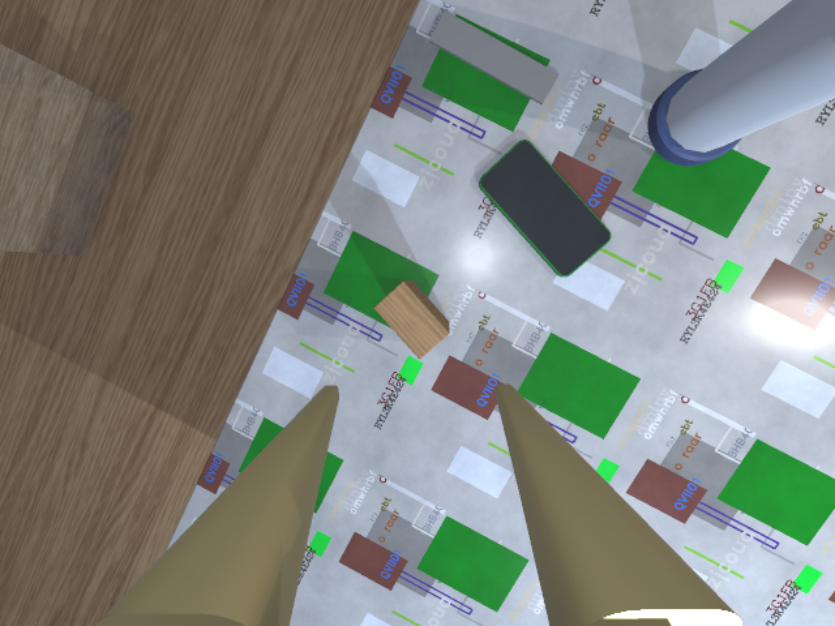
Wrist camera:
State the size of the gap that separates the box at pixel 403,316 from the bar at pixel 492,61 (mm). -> 236 mm
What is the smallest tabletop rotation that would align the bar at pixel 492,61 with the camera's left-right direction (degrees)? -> 30°
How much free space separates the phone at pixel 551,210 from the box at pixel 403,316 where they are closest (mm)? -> 125 mm
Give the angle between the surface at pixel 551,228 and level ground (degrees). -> 0°
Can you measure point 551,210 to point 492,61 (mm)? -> 172 mm
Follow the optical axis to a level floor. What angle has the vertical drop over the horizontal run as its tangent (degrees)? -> 83°
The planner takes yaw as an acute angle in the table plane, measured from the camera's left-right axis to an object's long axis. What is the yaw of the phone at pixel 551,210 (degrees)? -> 48°
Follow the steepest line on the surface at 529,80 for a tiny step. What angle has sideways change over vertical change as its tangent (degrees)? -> 90°
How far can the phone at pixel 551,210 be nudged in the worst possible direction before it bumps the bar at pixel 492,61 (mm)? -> 42 mm
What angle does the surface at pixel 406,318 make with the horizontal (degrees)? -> 0°
